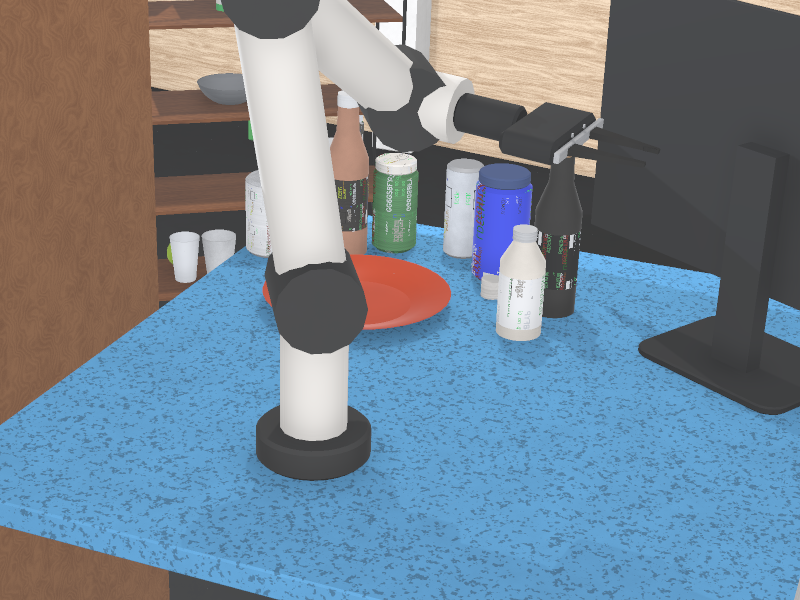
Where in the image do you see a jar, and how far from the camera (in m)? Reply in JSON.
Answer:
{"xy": [498, 213], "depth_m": 1.991}

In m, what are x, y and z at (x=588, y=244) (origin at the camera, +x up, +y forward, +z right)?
(0.166, 4.477, 0.564)

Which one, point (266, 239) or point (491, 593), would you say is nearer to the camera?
point (491, 593)

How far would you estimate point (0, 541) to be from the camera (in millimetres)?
2169

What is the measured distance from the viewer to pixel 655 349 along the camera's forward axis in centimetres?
184.3

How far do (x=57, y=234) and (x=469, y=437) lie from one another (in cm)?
81.3

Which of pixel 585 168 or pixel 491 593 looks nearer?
pixel 491 593

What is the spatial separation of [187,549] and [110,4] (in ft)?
3.412

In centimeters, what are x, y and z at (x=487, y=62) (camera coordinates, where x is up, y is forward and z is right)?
(80.9, 509.7, 29.8)

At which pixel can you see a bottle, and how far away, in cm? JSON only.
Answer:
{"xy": [351, 175], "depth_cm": 206.0}

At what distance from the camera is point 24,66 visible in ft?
6.620

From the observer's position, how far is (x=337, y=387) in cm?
154.2

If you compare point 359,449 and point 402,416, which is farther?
point 402,416

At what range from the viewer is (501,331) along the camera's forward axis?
188.4cm

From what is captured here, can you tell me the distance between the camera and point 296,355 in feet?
4.985

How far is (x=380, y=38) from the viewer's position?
152.0 centimetres

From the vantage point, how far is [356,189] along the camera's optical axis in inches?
81.54

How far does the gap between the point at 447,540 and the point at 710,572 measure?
0.252m

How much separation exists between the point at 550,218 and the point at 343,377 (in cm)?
46.2
